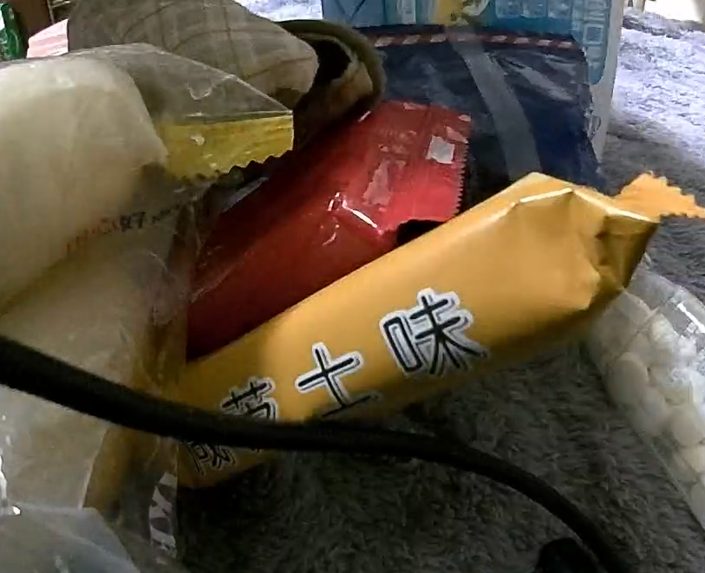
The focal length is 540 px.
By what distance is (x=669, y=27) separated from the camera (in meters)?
0.358

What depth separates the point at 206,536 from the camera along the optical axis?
0.086 metres

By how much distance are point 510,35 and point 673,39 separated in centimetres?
31.9

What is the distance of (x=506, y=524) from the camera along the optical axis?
8.7 cm

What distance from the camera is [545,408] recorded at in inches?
4.19

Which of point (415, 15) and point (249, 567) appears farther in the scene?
point (415, 15)

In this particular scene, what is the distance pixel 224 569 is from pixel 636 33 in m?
0.422

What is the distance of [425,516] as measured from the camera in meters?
0.089

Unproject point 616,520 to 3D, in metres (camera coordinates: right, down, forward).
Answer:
(0.051, 0.042, 0.086)

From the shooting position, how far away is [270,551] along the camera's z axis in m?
0.084

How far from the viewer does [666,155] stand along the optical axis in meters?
0.195

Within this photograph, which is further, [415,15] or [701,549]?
[415,15]

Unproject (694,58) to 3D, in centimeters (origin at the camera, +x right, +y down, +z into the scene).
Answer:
(24.6, -18.0, 31.0)

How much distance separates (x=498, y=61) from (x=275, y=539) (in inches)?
4.79

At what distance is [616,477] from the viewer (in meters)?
0.093

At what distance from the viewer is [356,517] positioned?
0.292 feet

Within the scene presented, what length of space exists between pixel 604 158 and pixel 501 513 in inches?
6.04

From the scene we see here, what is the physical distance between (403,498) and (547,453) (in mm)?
31

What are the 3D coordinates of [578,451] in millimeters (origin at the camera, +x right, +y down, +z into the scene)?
(47, 32, 99)

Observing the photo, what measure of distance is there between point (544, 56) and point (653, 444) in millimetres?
99
